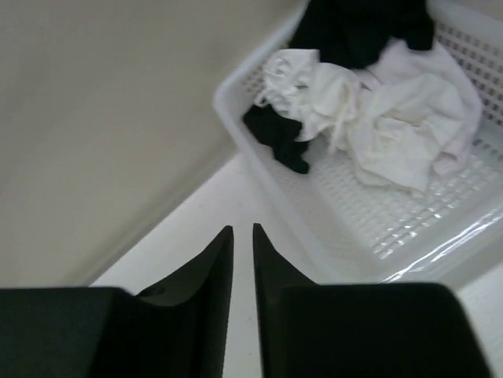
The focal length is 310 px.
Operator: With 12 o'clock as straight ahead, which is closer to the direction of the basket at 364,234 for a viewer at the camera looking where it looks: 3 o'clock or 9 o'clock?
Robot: 3 o'clock
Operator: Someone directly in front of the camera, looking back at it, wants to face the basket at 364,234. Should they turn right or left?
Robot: Left
